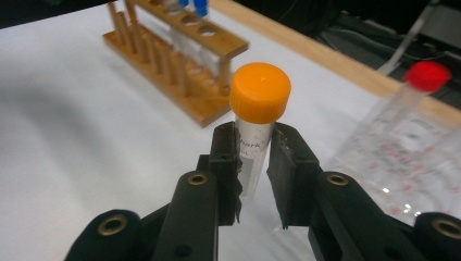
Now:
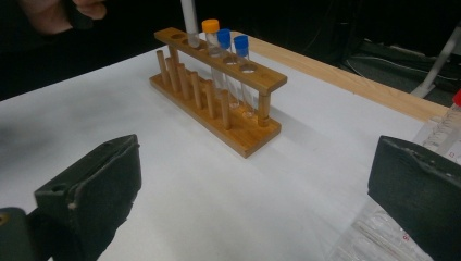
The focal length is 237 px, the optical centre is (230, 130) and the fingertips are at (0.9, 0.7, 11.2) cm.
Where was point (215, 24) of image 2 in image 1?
out of view
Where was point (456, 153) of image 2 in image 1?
[402, 131]
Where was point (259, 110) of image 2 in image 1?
[219, 78]
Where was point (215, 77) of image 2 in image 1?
[175, 39]
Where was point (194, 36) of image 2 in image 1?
out of view
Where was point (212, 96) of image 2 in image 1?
[169, 59]
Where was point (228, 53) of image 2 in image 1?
[187, 12]
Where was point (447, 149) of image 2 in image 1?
[394, 126]
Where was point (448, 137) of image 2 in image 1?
[397, 114]
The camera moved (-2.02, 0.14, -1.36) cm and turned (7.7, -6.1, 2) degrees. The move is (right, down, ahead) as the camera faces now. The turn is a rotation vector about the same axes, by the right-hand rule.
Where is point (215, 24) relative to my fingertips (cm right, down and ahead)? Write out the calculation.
Match in image 1: out of view, so can't triangulate
Depth by eye ≈ 28.8 cm
Right of the camera = (x - centre x) · depth / focal length = (215 - 230) · 28.8 / 237 = -1.8 cm
Down from the camera = (y - centre y) · depth / focal length = (24 - 130) · 28.8 / 237 = -12.9 cm
Offset = (right, down, depth) - fingertips = (-1.8, -12.9, 28.8) - (0.9, 0.7, 11.2) = (-2.7, -13.6, 17.6) cm
Between the fingers? no
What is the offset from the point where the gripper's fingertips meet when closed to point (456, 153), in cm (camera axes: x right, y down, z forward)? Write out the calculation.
Match in image 1: (402, 131)
Lens distortion: small, but the point shifts too little to triangulate reliably
Depth by eye ≈ 18.6 cm
Right of the camera ≈ 17.9 cm
Down from the camera ≈ 1.9 cm
Offset = (right, down, depth) - fingertips = (17.9, 1.9, 18.6) - (0.9, 0.7, 11.2) = (17.0, 1.2, 7.4) cm
Between the fingers? no
